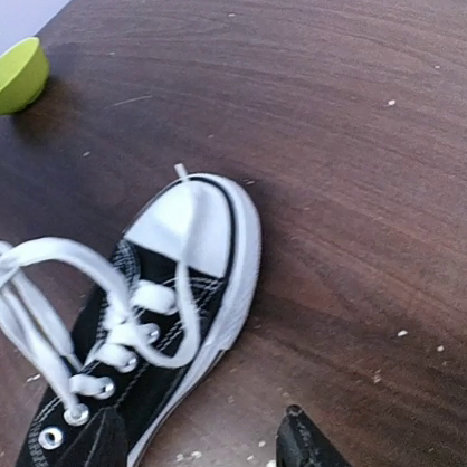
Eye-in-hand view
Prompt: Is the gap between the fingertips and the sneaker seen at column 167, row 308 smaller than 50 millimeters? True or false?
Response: False.

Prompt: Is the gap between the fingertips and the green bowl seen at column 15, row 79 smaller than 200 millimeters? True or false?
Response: False.

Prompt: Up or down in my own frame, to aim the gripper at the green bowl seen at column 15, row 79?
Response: Up.

